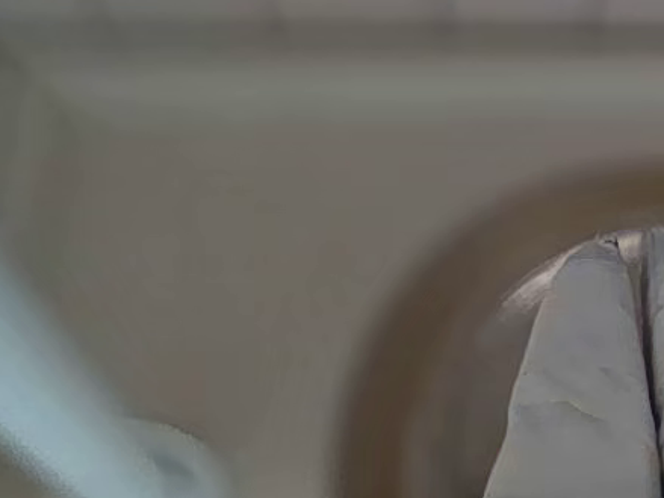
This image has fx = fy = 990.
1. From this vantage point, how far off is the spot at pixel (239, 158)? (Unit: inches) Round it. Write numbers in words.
Twenty inches
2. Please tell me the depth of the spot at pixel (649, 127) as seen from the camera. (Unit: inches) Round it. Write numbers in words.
Nineteen inches
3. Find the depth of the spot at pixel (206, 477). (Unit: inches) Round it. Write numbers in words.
Sixteen inches
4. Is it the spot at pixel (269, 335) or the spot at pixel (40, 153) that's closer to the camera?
The spot at pixel (269, 335)
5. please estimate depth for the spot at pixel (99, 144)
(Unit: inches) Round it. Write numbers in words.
Twenty-one inches
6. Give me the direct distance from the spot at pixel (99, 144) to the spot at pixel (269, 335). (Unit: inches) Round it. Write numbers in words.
Six inches
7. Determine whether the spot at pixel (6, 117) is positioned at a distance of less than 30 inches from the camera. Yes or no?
Yes
